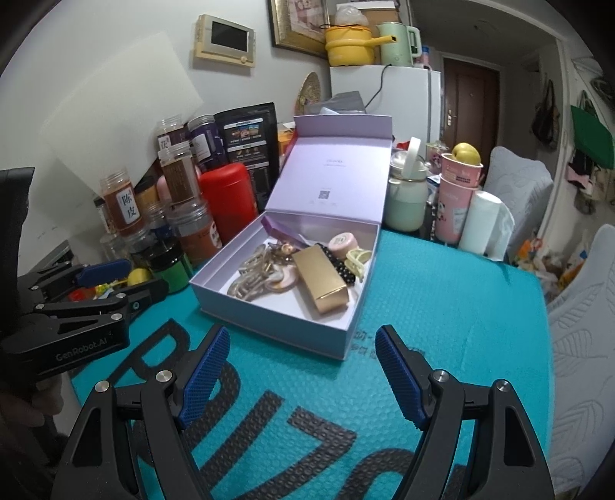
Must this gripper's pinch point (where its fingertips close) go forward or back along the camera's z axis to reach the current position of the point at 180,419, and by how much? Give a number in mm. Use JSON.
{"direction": "back", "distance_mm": 71}

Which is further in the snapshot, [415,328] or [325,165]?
[325,165]

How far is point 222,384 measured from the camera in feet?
0.779

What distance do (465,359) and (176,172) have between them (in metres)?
0.505

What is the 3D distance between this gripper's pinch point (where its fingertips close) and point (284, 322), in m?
0.131

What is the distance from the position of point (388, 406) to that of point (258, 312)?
0.586ft

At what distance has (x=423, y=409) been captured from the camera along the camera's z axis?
0.062 metres

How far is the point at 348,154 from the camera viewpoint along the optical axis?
0.447 m

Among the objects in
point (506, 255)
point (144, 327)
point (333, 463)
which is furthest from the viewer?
point (506, 255)

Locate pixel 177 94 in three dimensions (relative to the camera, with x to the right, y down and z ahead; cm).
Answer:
(-28.2, -37.9, 37.7)

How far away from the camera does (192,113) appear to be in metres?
0.436

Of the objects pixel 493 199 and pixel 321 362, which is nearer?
pixel 321 362

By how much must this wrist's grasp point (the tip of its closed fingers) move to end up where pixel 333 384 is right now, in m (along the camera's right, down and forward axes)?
(0.033, 0.096, 0.103)

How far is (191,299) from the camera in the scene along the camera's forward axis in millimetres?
352

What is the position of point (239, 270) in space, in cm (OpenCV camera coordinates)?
(-9.3, 1.2, 34.2)

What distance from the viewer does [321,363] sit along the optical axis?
255 millimetres

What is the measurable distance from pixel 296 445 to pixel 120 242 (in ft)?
1.469

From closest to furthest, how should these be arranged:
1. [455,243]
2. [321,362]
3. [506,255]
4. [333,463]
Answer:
[333,463] < [321,362] < [506,255] < [455,243]

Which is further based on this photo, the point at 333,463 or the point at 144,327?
the point at 144,327

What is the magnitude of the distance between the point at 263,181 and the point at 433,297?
0.412 m

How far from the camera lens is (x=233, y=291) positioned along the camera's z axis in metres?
0.311

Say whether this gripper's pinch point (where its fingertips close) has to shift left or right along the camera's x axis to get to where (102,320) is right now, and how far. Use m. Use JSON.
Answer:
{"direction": "left", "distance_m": 0.108}

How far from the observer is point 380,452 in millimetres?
163

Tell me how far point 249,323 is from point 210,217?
0.216m

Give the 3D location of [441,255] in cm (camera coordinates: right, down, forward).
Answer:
(24.9, -1.2, 37.3)

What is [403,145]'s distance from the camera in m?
0.750

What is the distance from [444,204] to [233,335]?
0.433 metres
